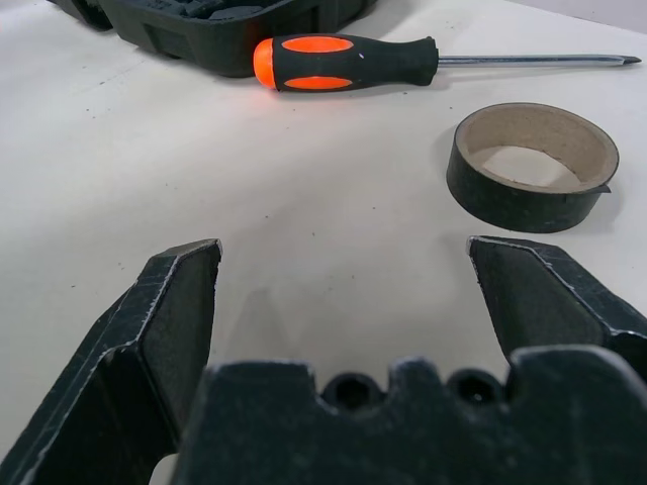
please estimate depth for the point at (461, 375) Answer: 58 millimetres
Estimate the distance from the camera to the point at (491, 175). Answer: 145 millimetres
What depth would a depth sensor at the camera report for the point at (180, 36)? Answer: 240 millimetres
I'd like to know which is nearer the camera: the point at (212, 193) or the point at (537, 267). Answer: the point at (537, 267)
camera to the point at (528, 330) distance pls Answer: 78 millimetres
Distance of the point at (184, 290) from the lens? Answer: 74 millimetres
